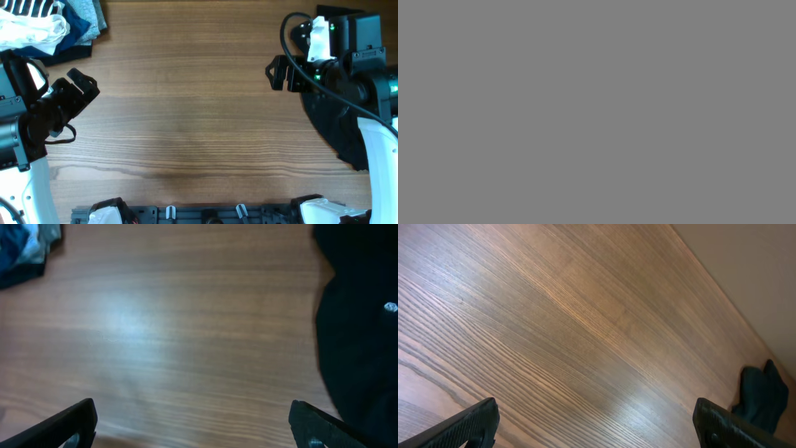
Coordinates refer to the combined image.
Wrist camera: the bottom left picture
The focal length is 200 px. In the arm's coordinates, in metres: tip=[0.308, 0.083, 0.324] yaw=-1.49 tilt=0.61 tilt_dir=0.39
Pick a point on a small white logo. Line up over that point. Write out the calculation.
Small white logo: pixel (390, 307)
Where the gripper would land: (232, 376)
Offset right in the image ≈ 0.284 m
Offset up in the image ≈ 0.124 m
Image right, in the arm's axes = (cos(yaw), sin(yaw)) = (cos(-1.49), sin(-1.49)) = (0.081, -0.997)
Image up, in the arm's axes = (-sin(yaw), cos(yaw)) = (0.997, 0.081)
Move = offset right · image right + offset up · image up = 0.284 · (0.081, -0.997) + 0.124 · (0.997, 0.081) = (0.147, -0.273) m
Goal = tip + move = (0.308, 0.083) + (0.147, -0.273) = (0.455, -0.190) m
Length of the move = √(0.147² + (-0.273)²) = 0.310 m
Lined up before the move (within 0.02 m)? 0.310 ≥ 0.02, so no
